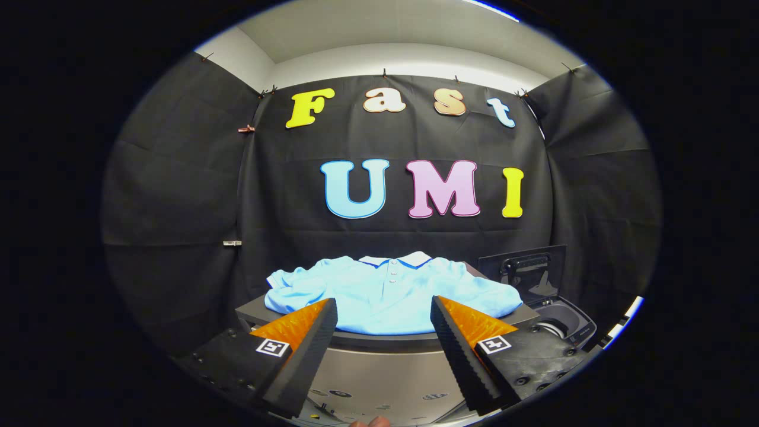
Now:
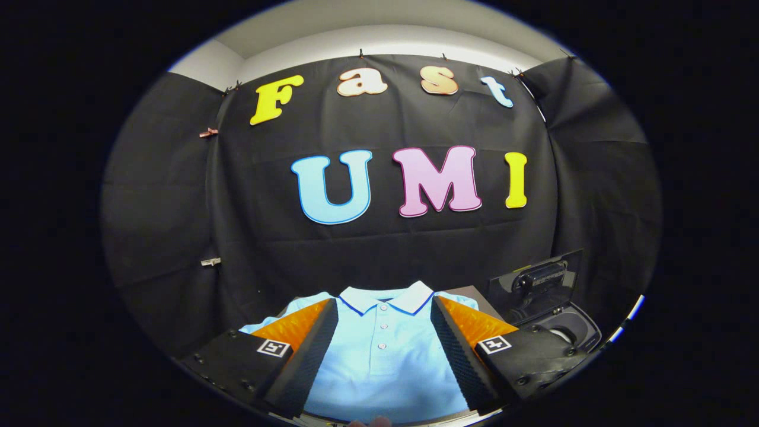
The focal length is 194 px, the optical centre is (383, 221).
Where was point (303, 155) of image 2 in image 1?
[332, 158]
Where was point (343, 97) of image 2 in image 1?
[368, 112]
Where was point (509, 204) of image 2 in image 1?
[505, 213]
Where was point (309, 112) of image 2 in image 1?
[338, 123]
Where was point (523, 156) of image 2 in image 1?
[520, 171]
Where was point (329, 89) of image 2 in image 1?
[357, 104]
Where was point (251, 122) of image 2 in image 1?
[287, 125]
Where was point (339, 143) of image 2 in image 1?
[362, 151]
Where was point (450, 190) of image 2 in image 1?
[453, 198]
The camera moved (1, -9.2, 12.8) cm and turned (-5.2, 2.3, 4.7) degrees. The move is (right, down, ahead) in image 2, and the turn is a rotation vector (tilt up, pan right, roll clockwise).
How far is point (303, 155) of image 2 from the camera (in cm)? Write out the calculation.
Same point in image 1: (332, 158)
Lens distortion: too large to triangulate
Estimated depth ~ 71.8 cm
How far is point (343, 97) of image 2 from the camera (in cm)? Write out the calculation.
Same point in image 1: (368, 112)
Lens distortion: too large to triangulate
Estimated depth ~ 69.6 cm
